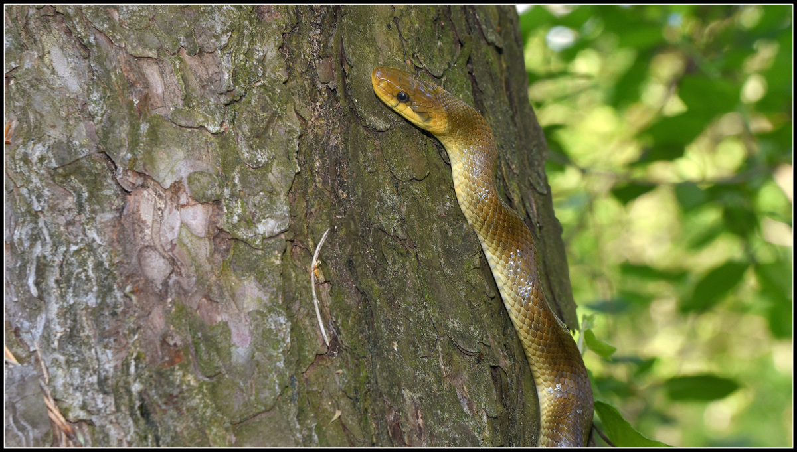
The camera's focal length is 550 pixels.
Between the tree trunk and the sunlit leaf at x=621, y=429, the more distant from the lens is the sunlit leaf.
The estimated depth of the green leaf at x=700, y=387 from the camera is 40.1 cm.
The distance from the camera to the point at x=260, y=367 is 23.4 cm.
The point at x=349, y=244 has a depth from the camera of 26.0 cm.
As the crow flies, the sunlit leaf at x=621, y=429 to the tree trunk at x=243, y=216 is 23.3 cm.
